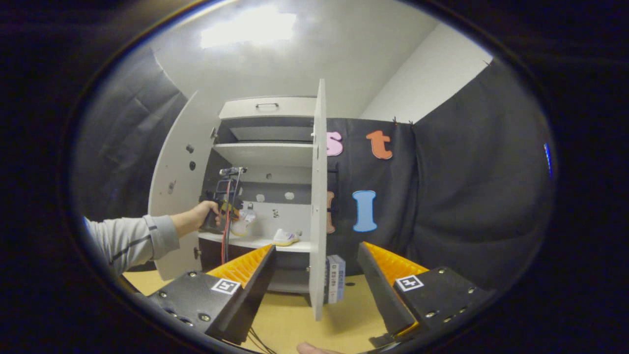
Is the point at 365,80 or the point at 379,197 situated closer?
the point at 379,197

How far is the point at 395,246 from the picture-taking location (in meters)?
0.993

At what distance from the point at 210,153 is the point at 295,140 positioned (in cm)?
53.2

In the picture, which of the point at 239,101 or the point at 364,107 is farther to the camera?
the point at 364,107

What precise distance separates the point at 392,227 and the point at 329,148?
822 millimetres

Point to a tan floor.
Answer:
[294, 319]

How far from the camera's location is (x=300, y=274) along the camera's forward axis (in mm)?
631

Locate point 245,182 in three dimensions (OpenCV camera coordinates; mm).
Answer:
(-419, 10, 878)

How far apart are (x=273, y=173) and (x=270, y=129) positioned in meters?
0.300

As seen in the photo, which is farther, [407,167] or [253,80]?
[253,80]

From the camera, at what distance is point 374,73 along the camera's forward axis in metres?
1.657

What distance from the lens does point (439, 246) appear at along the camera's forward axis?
28.45 inches

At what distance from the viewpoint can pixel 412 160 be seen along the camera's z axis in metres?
1.099

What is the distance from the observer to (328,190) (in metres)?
1.088

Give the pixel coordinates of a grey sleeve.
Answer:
(132, 241)

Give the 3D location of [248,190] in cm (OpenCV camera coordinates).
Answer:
(-39.3, 6.3, 87.3)

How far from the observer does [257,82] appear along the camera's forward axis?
5.863ft

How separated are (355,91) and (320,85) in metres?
2.145

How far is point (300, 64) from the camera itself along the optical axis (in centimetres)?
155.5
